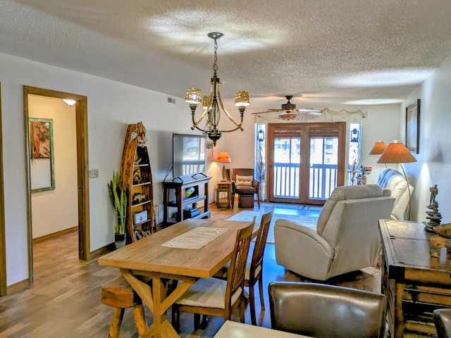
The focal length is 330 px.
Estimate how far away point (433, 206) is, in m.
2.350
